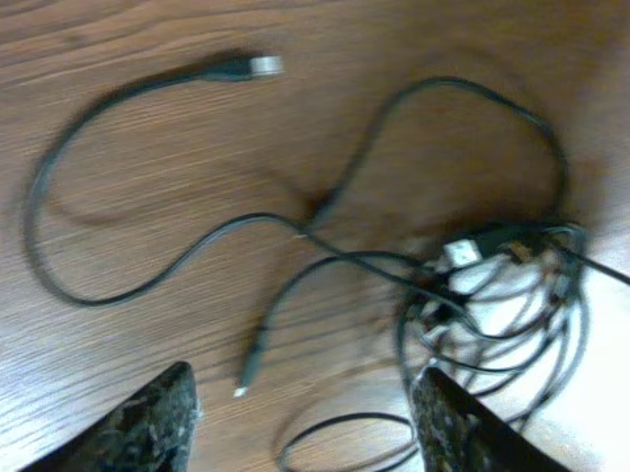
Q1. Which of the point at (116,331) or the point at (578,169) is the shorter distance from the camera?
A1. The point at (116,331).

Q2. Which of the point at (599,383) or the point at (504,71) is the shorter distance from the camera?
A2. The point at (504,71).

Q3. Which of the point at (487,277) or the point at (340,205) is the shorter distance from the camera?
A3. The point at (340,205).

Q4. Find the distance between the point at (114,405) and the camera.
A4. 21.7 centimetres.

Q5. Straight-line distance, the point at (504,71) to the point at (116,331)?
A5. 22.2 centimetres.

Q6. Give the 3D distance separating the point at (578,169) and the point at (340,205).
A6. 13.7 centimetres.

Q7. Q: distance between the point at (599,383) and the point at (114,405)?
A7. 32.9 centimetres.

